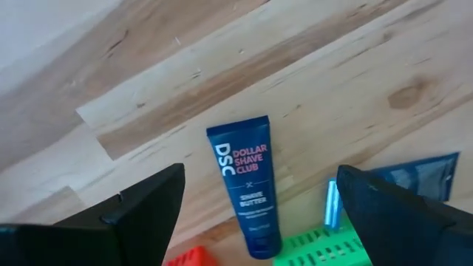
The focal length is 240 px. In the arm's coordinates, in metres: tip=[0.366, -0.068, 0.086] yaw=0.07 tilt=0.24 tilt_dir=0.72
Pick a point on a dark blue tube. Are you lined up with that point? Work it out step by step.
Dark blue tube: pixel (247, 184)
Spot straight below the gripper: (235, 144)
Error right in the picture ~ 0.007 m
Error up in the picture ~ -0.029 m
Picture right, in the arm's axes = (cos(yaw), sin(yaw)) = (cos(0.07), sin(0.07)) = (0.998, 0.070)
Picture up, in the arm's axes = (-sin(yaw), cos(yaw)) = (-0.070, 0.998)
Move = error right * picture right + error up * picture up = 0.007 * (0.998, 0.070) + (-0.029) * (-0.070, 0.998) = (0.009, -0.028) m
Target = tip + move = (0.366, -0.068) + (0.009, -0.028) = (0.375, -0.096) m
Length of the move = sqrt(0.009**2 + (-0.028)**2) = 0.029 m
Lined up (within 0.02 m)? 0.029 >= 0.02, so no
